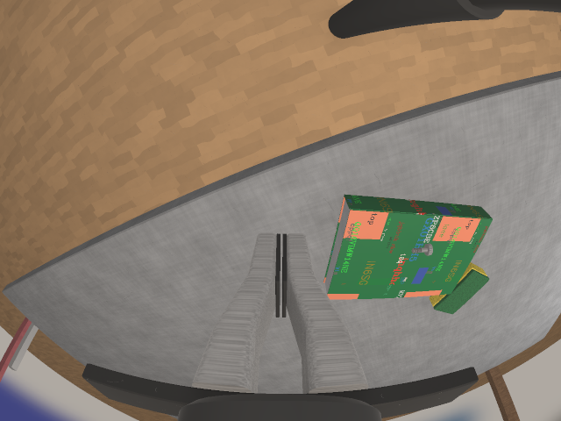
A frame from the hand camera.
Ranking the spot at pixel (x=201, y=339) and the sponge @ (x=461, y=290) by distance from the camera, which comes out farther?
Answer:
the spot at pixel (x=201, y=339)
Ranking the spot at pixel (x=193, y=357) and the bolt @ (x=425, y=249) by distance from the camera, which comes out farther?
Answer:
the spot at pixel (x=193, y=357)
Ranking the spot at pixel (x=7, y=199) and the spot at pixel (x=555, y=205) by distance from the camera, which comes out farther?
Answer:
the spot at pixel (x=7, y=199)
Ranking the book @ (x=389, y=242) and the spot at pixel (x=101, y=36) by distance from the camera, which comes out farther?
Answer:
the spot at pixel (x=101, y=36)
